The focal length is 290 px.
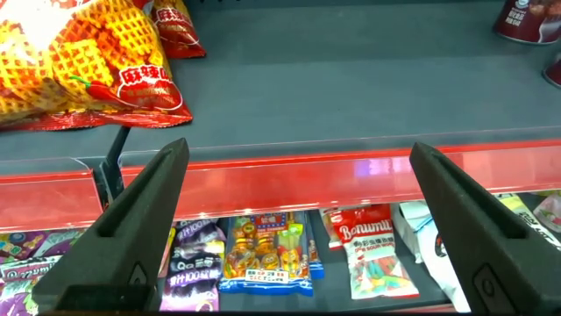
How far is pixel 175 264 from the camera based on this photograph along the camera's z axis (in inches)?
21.47

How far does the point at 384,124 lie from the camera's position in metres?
0.218

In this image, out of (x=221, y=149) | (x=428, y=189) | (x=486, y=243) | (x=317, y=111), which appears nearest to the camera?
(x=486, y=243)

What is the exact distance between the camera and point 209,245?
0.559 meters

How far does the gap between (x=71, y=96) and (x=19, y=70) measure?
28 millimetres

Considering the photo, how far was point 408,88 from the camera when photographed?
258mm

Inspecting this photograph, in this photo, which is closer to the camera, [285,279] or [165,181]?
[165,181]

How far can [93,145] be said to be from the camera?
0.664 feet

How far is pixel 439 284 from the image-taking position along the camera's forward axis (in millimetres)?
524

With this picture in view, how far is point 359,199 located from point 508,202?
2.086ft

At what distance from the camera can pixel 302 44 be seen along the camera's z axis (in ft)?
1.062

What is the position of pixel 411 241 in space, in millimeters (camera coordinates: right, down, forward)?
(252, 150, 555)

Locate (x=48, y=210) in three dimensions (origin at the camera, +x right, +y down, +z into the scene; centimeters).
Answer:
(-15.8, 3.2, 19.6)

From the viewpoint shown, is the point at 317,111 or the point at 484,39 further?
the point at 484,39

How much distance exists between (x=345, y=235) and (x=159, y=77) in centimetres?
46.2

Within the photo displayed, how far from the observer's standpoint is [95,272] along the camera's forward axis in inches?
2.55

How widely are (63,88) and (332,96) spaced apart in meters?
0.196

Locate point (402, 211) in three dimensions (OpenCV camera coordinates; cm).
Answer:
(23.7, 9.2, 56.1)

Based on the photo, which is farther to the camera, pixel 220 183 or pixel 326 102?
pixel 326 102

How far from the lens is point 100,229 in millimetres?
77

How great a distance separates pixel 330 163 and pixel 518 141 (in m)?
0.141

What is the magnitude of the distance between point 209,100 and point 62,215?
0.439ft

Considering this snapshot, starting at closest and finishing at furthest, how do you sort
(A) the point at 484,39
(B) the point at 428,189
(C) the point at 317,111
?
1. (B) the point at 428,189
2. (C) the point at 317,111
3. (A) the point at 484,39
